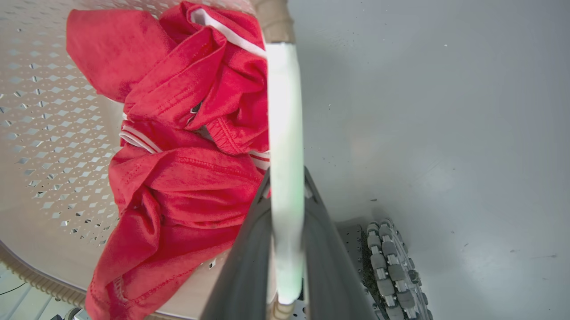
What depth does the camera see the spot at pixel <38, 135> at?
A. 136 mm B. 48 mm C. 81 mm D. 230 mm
D. 230 mm

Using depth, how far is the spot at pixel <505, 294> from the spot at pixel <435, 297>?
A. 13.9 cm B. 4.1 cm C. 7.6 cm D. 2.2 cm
A. 13.9 cm

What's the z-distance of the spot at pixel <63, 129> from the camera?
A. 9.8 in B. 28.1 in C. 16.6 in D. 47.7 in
A. 9.8 in

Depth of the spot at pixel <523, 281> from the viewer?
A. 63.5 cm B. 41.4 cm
B. 41.4 cm

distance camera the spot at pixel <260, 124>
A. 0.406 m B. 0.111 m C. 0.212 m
C. 0.212 m

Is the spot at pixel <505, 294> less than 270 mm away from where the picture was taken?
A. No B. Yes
A. No

